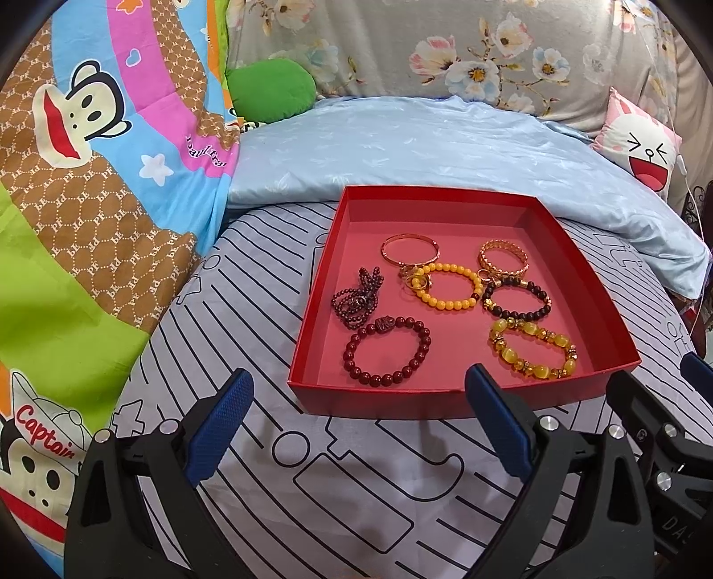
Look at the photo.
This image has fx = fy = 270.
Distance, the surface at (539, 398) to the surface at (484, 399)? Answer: 0.09 m
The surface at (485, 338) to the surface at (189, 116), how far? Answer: 0.61 m
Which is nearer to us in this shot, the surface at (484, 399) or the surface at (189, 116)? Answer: The surface at (484, 399)
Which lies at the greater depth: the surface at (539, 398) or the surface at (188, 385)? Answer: The surface at (188, 385)
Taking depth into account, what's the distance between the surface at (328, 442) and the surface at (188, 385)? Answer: 0.12 m
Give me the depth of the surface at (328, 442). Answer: 0.16 m
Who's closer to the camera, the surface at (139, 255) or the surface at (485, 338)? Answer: The surface at (485, 338)
